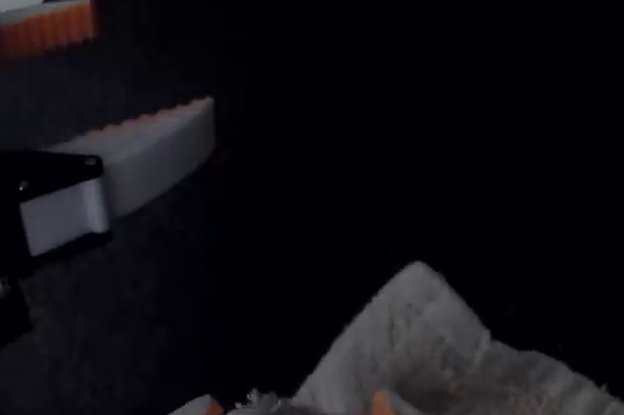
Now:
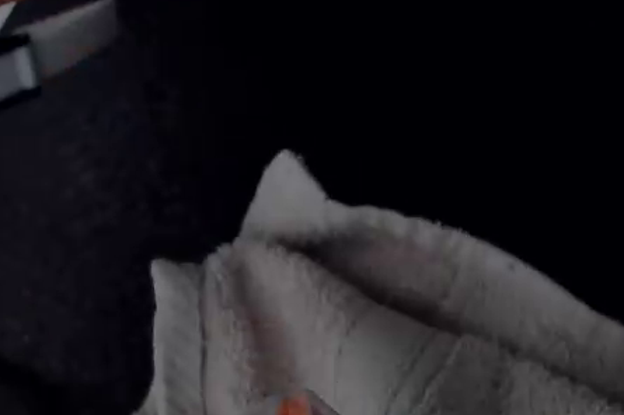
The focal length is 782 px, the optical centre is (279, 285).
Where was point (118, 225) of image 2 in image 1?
[154, 307]
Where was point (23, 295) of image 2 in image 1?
[39, 366]
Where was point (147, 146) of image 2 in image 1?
[191, 220]
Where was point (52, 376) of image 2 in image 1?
out of view
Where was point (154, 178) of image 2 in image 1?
[199, 260]
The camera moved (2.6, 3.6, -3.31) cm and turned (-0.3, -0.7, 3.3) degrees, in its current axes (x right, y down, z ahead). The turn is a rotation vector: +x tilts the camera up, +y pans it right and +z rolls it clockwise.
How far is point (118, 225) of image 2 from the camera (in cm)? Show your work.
Same point in image 1: (154, 307)
Lens distortion: small
With the camera's turn undone = (154, 307) rotated by (0.3, 0.7, -3.3) degrees = (165, 310)
Shift in y = 310 − 225 = 85 px
Pixels from centre = 310 − 285 = 25 px
Depth = (focal length × move down − pixels from centre × move ahead) / shift = (782 × 3.6 − 25 × (-3.31)) / 85 = (2815.2 − (-82.75)) / 85 = 2897.95 / 85 = 34.1 cm
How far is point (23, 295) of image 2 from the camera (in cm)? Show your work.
Same point in image 1: (39, 366)
Lens distortion: too large to triangulate
Estimated depth ≈ 36.8 cm
